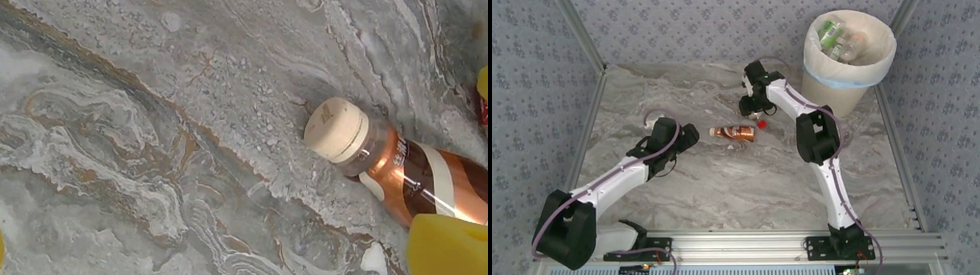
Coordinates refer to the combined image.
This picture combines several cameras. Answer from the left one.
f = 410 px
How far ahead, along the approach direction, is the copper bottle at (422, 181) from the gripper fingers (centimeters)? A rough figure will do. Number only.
9

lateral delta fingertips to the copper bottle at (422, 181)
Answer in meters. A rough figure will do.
0.11 to the right

